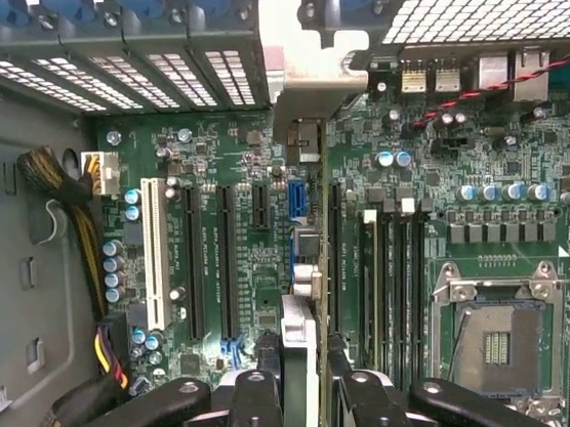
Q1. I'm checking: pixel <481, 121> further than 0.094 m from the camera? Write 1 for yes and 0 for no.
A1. 1

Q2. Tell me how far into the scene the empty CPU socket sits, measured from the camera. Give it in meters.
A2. About 0.239 m.

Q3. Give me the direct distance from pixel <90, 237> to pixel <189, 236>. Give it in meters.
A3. About 0.054 m.

